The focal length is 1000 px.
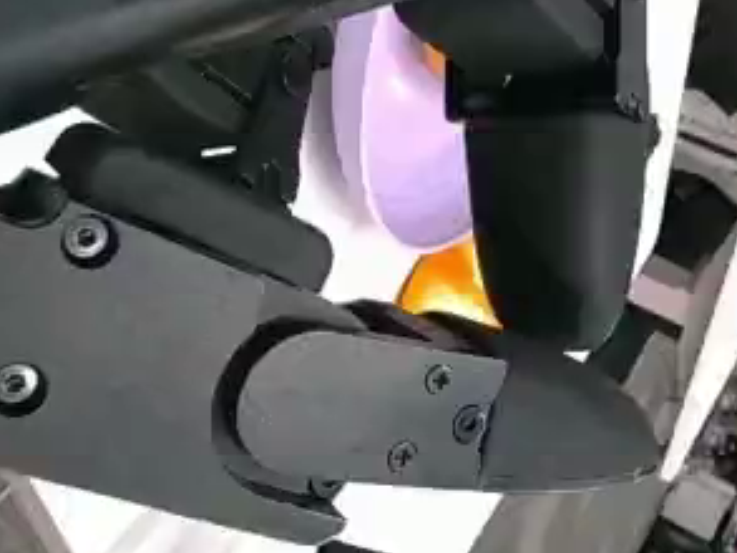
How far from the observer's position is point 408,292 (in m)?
0.448

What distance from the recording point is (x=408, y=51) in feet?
1.215

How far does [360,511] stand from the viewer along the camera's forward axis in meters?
0.533

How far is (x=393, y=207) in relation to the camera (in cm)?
39.2

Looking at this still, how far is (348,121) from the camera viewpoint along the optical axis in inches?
12.20

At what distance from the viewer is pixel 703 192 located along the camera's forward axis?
6.195 feet

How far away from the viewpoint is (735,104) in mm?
939

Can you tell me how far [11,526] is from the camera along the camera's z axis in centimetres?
142.8

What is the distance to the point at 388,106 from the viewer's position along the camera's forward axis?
375mm
